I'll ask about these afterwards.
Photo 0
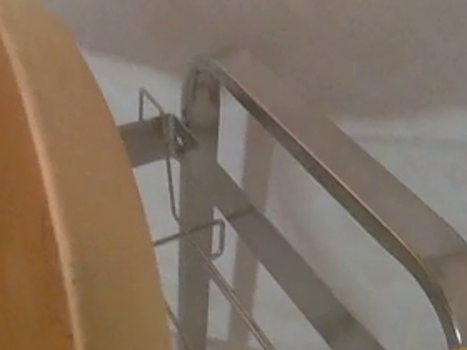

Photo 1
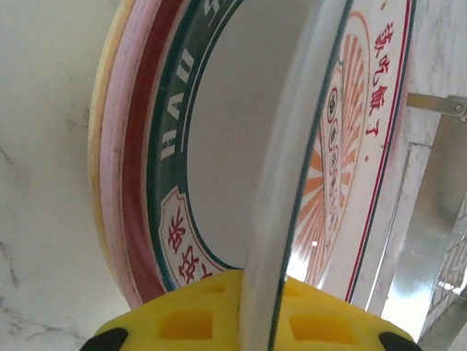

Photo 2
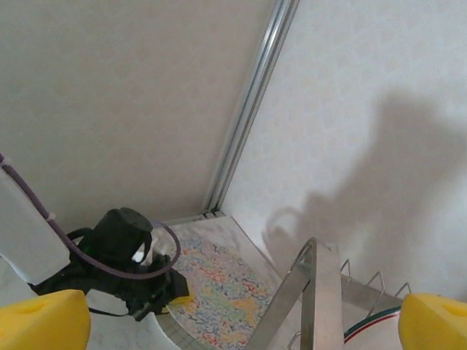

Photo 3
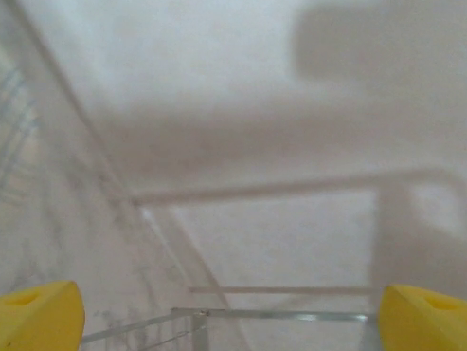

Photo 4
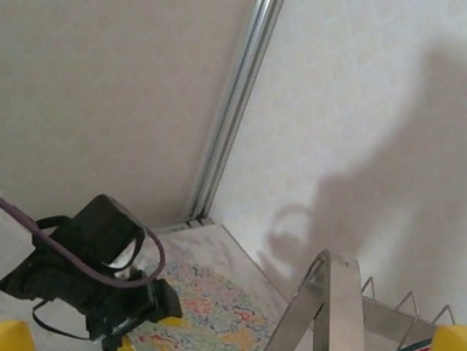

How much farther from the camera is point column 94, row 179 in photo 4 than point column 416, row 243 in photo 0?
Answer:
59.0 centimeters.
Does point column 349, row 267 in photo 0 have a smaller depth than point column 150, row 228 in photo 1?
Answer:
No.
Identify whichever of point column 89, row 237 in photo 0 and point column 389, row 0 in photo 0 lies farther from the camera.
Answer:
Point column 389, row 0 in photo 0.
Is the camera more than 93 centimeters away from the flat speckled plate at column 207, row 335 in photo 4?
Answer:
No.
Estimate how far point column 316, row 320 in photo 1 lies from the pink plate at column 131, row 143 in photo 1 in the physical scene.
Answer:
Approximately 5.7 centimeters.
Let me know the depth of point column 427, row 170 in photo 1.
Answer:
Approximately 25.0 centimeters.
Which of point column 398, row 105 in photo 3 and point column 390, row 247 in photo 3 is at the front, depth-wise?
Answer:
Point column 398, row 105 in photo 3.
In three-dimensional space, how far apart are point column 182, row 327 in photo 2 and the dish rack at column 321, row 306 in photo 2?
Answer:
Approximately 42.5 centimeters.
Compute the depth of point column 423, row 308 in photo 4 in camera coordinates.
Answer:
Approximately 62.0 centimeters.
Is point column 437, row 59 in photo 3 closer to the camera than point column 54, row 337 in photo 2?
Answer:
No.
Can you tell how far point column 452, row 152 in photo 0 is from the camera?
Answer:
Approximately 41.3 centimeters.
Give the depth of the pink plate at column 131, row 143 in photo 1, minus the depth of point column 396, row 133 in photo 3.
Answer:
-32.8 centimeters.
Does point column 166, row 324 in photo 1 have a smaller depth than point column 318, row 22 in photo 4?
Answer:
Yes.
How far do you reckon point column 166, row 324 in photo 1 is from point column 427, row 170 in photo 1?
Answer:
Approximately 23.8 centimeters.
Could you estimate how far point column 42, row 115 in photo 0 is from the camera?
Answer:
Approximately 12.1 centimeters.
